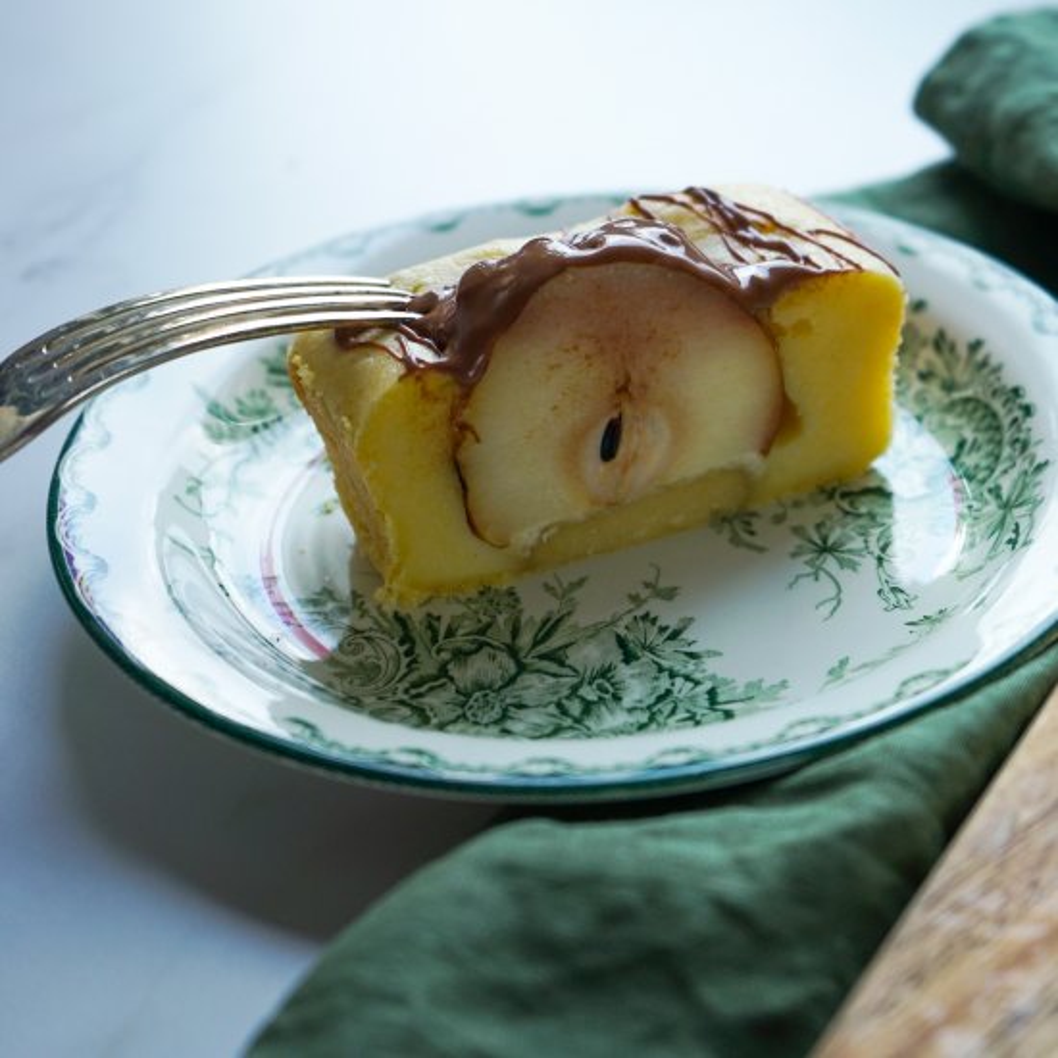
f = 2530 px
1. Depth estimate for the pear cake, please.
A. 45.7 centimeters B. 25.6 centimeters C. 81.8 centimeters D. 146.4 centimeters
A. 45.7 centimeters
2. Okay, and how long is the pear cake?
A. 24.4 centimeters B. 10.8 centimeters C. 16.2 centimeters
B. 10.8 centimeters
